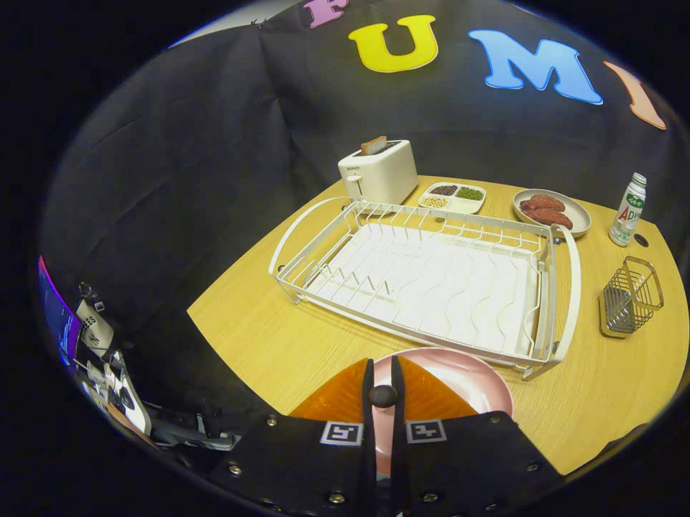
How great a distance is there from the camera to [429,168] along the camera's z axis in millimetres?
681

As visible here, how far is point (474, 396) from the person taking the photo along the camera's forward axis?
180mm

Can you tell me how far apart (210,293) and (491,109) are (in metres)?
0.93

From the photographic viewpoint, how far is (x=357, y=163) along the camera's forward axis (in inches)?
18.52

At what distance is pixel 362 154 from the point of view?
52.2 centimetres

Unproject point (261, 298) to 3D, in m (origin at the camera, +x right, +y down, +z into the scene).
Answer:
(-0.165, 0.087, 0.438)

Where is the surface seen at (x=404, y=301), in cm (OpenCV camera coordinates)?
(8.5, 7.2, 32.8)

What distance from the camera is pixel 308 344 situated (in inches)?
12.55

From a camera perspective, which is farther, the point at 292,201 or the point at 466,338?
the point at 292,201

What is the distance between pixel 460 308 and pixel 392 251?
17.5 cm

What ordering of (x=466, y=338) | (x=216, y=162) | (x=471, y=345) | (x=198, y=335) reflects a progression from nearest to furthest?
(x=471, y=345) < (x=466, y=338) < (x=216, y=162) < (x=198, y=335)

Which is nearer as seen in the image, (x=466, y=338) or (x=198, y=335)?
(x=466, y=338)

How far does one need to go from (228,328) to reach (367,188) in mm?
442

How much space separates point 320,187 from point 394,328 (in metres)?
0.99

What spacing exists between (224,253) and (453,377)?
1.05 m

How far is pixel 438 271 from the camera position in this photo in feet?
1.16

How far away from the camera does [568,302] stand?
22.1 cm

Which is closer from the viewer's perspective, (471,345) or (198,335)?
(471,345)

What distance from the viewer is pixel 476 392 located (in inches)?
7.17

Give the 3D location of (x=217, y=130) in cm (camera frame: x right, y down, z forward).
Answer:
(-55.9, -60.3, 72.7)

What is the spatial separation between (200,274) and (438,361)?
1.05m

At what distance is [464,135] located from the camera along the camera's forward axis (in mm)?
530

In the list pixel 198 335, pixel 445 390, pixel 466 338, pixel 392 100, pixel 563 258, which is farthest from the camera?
pixel 198 335
